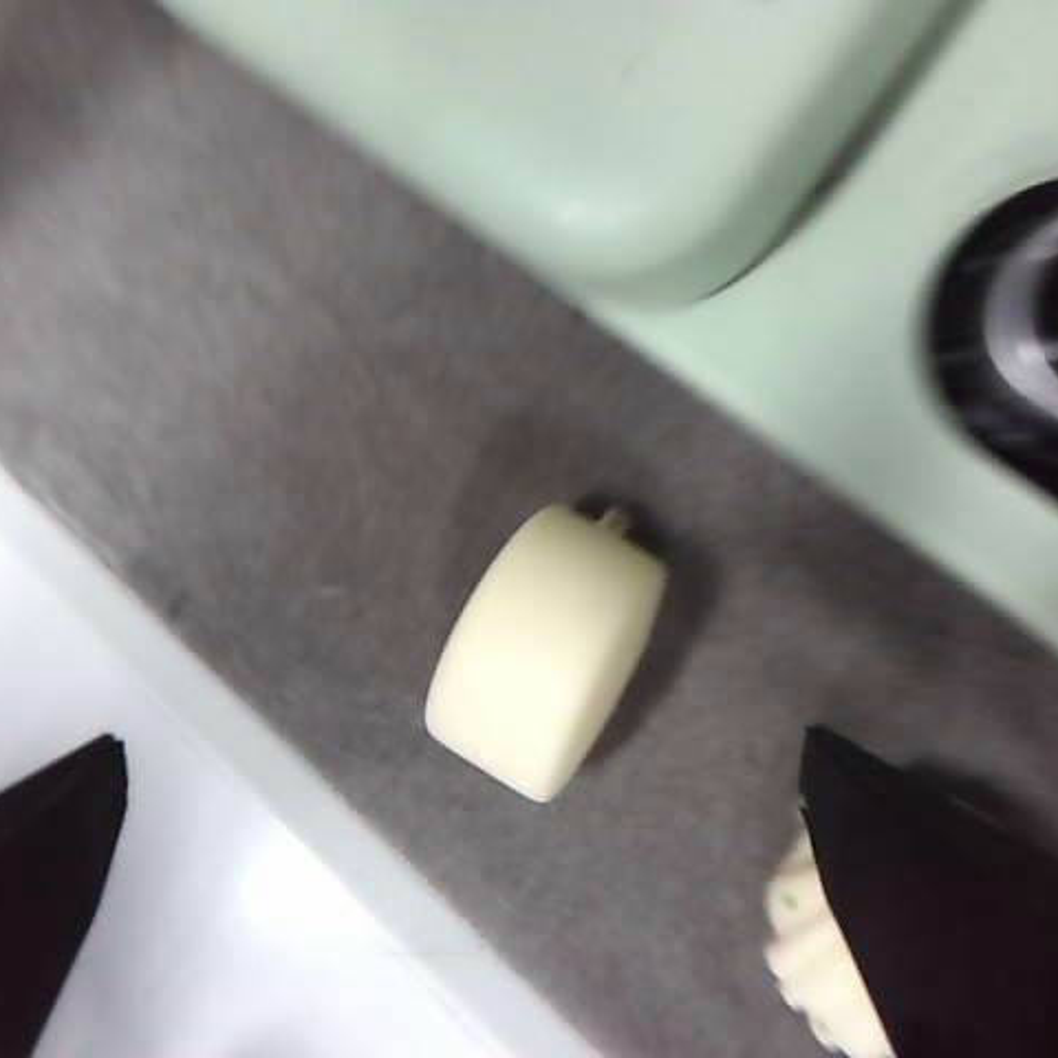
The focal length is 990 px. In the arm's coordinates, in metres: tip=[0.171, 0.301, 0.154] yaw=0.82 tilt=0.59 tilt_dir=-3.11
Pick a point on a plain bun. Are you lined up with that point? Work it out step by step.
Plain bun: at (545, 651)
Spot straight below the gripper: (690, 671)
Error right in the picture ≈ -0.022 m
Error up in the picture ≈ 0.006 m
Picture right, in the arm's axes = (cos(yaw), sin(yaw)) = (cos(0.82), sin(0.82)) = (0.682, 0.731)
Picture up, in the arm's axes = (-sin(yaw), cos(yaw)) = (-0.731, 0.682)
Move = error right × picture right + error up × picture up = -0.022 × (0.682, 0.731) + 0.006 × (-0.731, 0.682) = (-0.019, -0.012) m
Goal = tip + move = (0.171, 0.301) + (-0.019, -0.012) = (0.152, 0.289) m
Distance to move = √((-0.019)² + (-0.012)²) = 0.022 m
Lined up (within 0.02 m)? 0.022 ≥ 0.02, so no
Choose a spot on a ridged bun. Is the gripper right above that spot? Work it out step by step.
Ridged bun: at (821, 955)
Spot straight below the gripper: (690, 671)
Error right in the picture ≈ 0.030 m
Error up in the picture ≈ -0.057 m
Picture right, in the arm's axes = (cos(yaw), sin(yaw)) = (cos(0.82), sin(0.82)) = (0.682, 0.731)
Picture up, in the arm's axes = (-sin(yaw), cos(yaw)) = (-0.731, 0.682)
Move = error right × picture right + error up × picture up = 0.030 × (0.682, 0.731) + (-0.057) × (-0.731, 0.682) = (0.062, -0.017) m
Goal = tip + move = (0.171, 0.301) + (0.062, -0.017) = (0.233, 0.284) m
Distance to move = √(0.062² + (-0.017)²) = 0.064 m
Lined up (within 0.02 m)? 0.064 ≥ 0.02, so no
